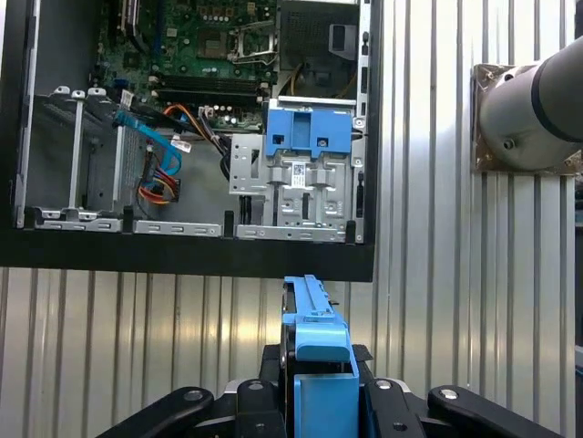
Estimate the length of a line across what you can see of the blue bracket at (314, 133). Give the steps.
True size ≈ 8.0 cm
Endpoints: (267, 133), (351, 134)
Size in the image = sqrt((351 - 267)^2 + (134 - 133)^2) = 84 px
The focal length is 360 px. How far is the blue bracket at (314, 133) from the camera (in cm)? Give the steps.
Distance = focal length * true size / size in the image = 360 * 8.0 / 84 = 34.3 cm
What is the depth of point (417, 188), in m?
0.525
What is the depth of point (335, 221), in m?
0.353
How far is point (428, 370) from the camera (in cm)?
51.4
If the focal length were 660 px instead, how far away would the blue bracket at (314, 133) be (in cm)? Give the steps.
Distance = focal length * true size / size in the image = 660 * 8.0 / 84 = 62.9 cm
